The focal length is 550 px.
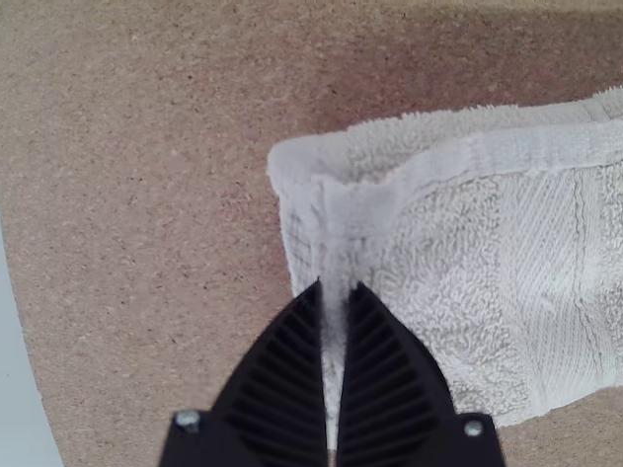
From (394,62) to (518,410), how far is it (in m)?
0.11

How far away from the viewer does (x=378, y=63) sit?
0.14 metres

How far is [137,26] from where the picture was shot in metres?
0.15

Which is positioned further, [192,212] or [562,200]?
[192,212]

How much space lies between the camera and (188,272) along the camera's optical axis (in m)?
0.16

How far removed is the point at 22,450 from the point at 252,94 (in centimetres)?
17.2

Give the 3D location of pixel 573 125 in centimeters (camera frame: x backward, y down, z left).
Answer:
(-12.9, -2.9, -7.0)

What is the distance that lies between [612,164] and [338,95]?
0.08m

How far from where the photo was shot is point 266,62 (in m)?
0.15

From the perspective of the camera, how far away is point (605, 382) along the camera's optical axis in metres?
0.15

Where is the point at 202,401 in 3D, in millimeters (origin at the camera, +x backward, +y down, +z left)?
(-164, 54, 35)

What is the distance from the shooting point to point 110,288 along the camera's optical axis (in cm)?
16.3

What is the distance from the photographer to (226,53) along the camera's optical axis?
0.15 m

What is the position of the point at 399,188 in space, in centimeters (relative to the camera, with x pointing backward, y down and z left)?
(-13.8, -1.2, -2.2)

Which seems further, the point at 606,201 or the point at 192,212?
the point at 192,212

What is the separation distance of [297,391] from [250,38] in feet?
0.32

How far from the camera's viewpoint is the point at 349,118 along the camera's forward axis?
0.15 metres

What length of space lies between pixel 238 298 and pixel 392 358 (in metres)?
0.06

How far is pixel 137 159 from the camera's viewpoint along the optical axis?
0.15 metres

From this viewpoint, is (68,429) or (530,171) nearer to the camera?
(530,171)

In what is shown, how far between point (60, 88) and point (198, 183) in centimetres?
6.1
